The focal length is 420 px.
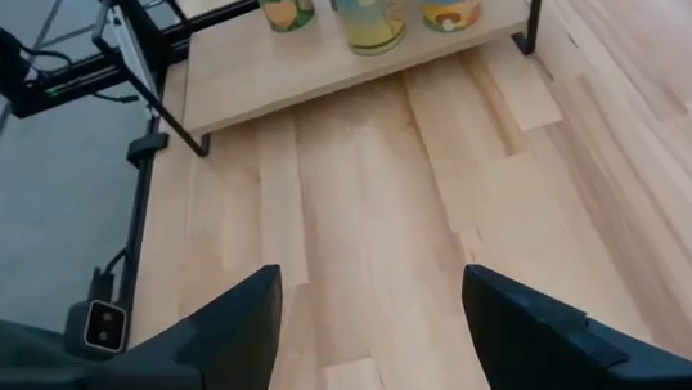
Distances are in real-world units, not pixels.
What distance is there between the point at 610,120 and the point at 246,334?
43.2cm

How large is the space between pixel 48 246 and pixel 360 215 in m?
1.79

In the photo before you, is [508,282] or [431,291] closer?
[508,282]

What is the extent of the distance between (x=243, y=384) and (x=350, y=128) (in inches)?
16.60

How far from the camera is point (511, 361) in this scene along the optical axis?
0.08 meters

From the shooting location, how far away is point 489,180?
39.9cm

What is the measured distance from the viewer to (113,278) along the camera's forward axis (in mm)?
429

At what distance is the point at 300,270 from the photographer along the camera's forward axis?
1.306 ft

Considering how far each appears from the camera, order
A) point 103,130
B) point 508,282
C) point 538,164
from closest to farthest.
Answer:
point 508,282
point 538,164
point 103,130

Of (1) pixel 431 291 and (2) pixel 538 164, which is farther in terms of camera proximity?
(2) pixel 538 164

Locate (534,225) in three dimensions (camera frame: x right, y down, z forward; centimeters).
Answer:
(16.3, 2.7, 36.3)

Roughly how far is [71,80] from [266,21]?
36.9cm

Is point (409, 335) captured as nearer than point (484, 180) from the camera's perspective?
Yes

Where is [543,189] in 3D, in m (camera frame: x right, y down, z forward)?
(0.177, -0.004, 0.379)

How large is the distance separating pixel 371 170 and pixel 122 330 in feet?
0.96

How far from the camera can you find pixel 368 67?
46.2 cm

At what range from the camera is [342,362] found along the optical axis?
34.3 cm

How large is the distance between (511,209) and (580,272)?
3.00 inches

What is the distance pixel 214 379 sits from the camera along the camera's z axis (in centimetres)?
6.1

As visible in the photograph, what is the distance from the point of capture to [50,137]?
2103 millimetres

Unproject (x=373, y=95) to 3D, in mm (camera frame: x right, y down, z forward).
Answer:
(32, -116, 496)

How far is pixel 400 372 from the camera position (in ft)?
1.07

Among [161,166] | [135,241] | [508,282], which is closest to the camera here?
[508,282]
